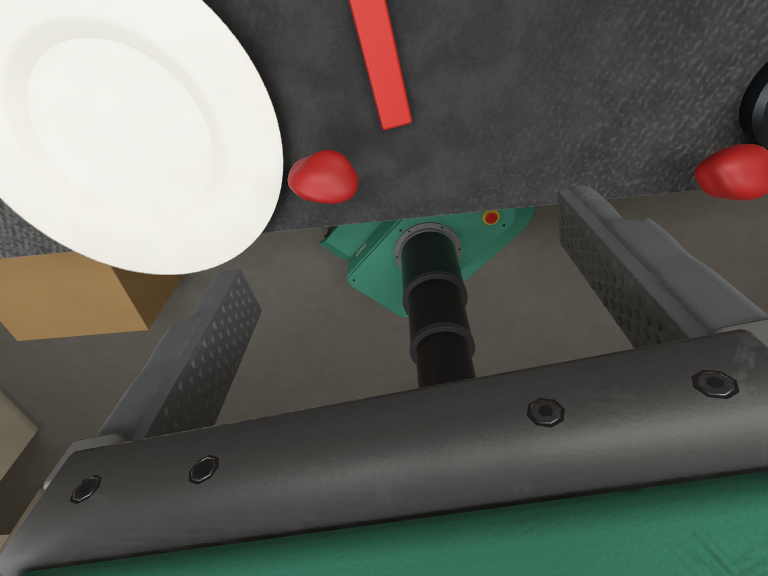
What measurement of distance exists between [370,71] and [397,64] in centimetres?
2.7

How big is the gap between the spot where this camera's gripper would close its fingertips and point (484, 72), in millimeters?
351

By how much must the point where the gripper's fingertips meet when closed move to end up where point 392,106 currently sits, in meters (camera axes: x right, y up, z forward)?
(0.004, 0.172, 0.282)

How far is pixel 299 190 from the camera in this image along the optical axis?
407mm

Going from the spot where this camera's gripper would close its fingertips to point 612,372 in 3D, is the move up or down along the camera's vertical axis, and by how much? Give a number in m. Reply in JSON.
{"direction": "down", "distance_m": 0.023}

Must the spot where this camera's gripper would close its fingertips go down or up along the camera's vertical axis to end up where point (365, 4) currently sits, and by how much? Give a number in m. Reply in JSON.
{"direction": "up", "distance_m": 0.240}

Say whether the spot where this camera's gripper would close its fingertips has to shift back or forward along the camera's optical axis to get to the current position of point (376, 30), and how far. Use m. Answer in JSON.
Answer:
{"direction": "forward", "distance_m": 0.242}

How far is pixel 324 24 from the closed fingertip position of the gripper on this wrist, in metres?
0.346

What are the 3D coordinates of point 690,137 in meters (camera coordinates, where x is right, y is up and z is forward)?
(0.329, 0.161, 0.462)

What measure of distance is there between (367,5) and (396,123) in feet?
0.346

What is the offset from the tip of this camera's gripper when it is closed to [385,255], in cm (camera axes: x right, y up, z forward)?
(0.0, 8.5, 112.6)

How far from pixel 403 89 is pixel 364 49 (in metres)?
0.051

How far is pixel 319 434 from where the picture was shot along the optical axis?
0.212ft

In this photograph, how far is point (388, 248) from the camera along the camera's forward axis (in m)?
1.263

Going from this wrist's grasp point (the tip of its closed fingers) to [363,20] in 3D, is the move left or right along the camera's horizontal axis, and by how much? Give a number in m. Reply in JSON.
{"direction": "left", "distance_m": 0.023}

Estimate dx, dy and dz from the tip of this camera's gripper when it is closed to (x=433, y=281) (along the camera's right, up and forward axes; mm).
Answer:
(115, 4, 883)

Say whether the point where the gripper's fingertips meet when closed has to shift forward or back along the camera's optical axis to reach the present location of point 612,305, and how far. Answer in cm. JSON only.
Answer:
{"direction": "back", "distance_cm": 4.3}

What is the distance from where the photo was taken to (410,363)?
74.81 inches

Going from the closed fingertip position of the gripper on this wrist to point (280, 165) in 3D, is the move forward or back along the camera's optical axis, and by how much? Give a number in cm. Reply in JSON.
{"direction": "forward", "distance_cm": 31.1}

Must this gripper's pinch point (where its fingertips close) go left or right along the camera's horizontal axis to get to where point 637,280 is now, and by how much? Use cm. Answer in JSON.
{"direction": "right", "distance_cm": 5.1}
